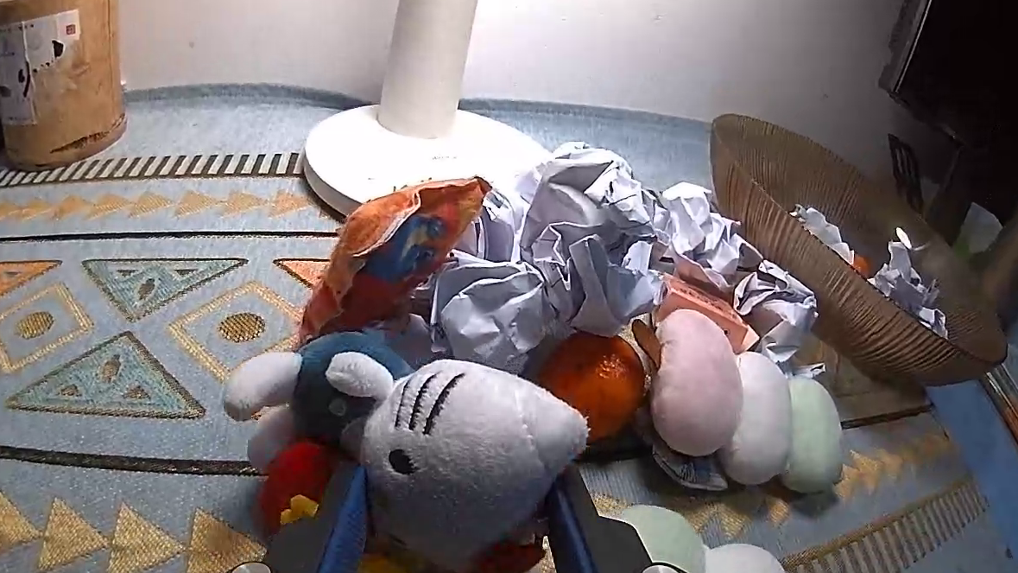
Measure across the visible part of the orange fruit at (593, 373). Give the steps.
Physical size ≈ 3.7 cm
Edge pixels: (565, 339), (632, 421)
Size in the image = √((632 − 565)² + (421 − 339)²) = 106 px
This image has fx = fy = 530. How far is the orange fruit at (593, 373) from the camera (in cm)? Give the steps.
Distance = focal length × physical size ÷ size in the image = 530 × 3.7 ÷ 106 = 18.5 cm
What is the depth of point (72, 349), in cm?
17.5
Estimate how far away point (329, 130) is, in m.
0.30
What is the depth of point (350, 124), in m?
0.31
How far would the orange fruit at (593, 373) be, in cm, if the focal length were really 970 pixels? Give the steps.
Distance = focal length × physical size ÷ size in the image = 970 × 3.7 ÷ 106 = 33.9 cm
